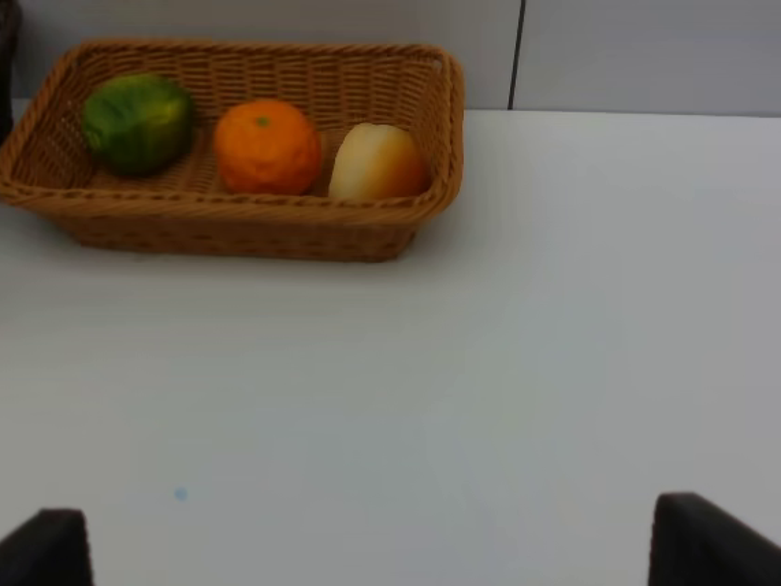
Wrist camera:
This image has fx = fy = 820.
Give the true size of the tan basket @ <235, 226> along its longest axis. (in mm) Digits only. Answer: 296
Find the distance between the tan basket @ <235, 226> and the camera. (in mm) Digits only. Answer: 517
